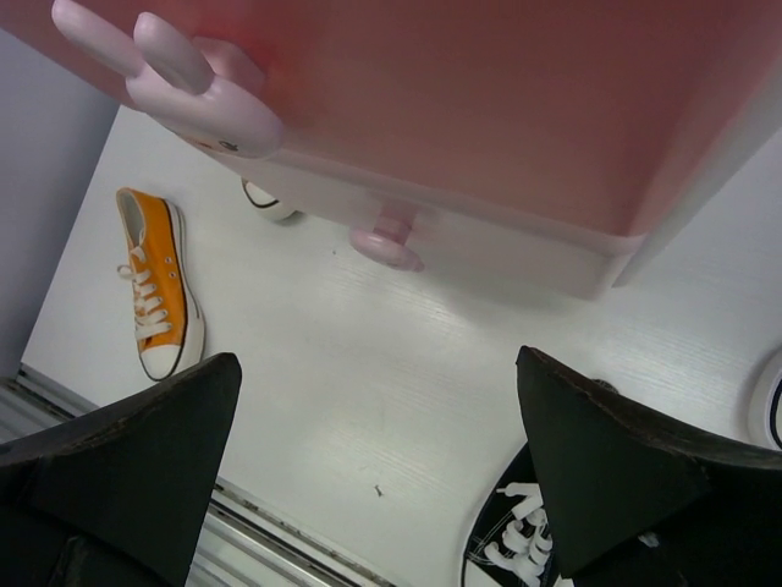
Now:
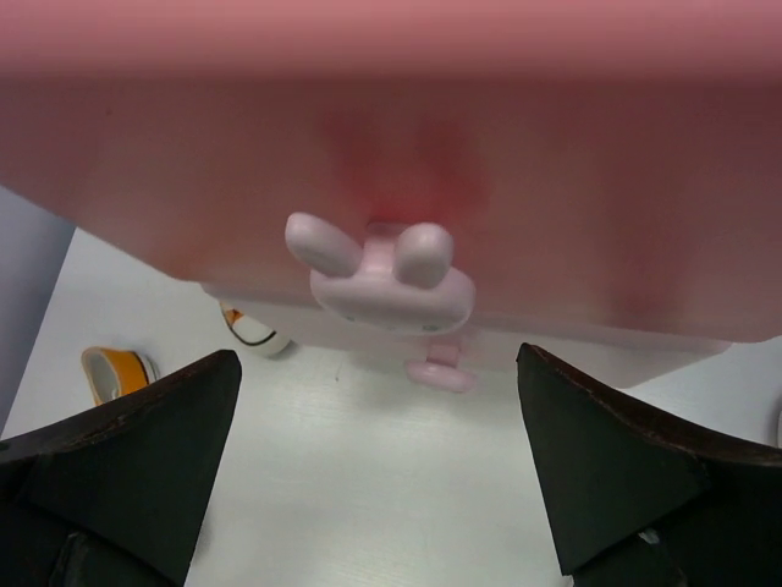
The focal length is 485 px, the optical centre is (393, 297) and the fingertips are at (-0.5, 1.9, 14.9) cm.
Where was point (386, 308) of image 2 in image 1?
[173, 114]
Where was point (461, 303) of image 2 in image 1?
[252, 128]
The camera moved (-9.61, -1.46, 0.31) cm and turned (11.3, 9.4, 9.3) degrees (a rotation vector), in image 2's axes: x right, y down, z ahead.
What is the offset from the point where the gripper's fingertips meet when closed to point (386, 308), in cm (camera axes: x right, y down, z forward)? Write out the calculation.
Same point in image 1: (173, 114)
Lens distortion: small
Without the rotation = (173, 114) rotated by (-11.3, -9.4, -9.3) degrees = (61, 250)
Shift in x = 61 - 386 = -325 px
Pixels from centre = 61 - 393 = -332 px
Depth = (focal length * move right - pixels from centre * move ahead) / shift = (485 * (-9.61) - (-332) * 0.31) / (-325) = (-4660.85 - (-102.92)) / (-325) = -4557.93 / (-325) = 14.0 cm
Right of the camera = (x - centre x) * depth / focal length = (386 - 393) * 14.0 / 485 = -0.2 cm
Down from the camera = (y - centre y) * depth / focal length = (308 - 297) * 14.0 / 485 = 0.3 cm
Offset = (right, down, depth) - fingertips = (-0.2, 0.3, 14.0) - (-0.5, 1.9, 14.9) = (0.3, -1.6, -0.9) cm
If I closed now, would that point be between the fingertips? maybe
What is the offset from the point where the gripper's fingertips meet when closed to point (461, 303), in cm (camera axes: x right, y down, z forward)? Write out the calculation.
Same point in image 1: (252, 128)
Lens distortion: small
Without the rotation = (252, 128) rotated by (-11.3, -9.4, -9.3) degrees = (150, 253)
Shift in x = 150 - 461 = -311 px
Pixels from centre = 150 - 393 = -243 px
Depth = (focal length * move right - pixels from centre * move ahead) / shift = (485 * (-9.61) - (-243) * 0.31) / (-311) = (-4660.85 - (-75.33)) / (-311) = -4585.52 / (-311) = 14.7 cm
Right of the camera = (x - centre x) * depth / focal length = (461 - 393) * 14.7 / 485 = 2.1 cm
Down from the camera = (y - centre y) * depth / focal length = (303 - 297) * 14.7 / 485 = 0.2 cm
Offset = (right, down, depth) - fingertips = (2.1, 0.2, 14.7) - (-0.5, 1.9, 14.9) = (2.6, -1.7, -0.2) cm
If I closed now, would that point be between the fingertips? maybe
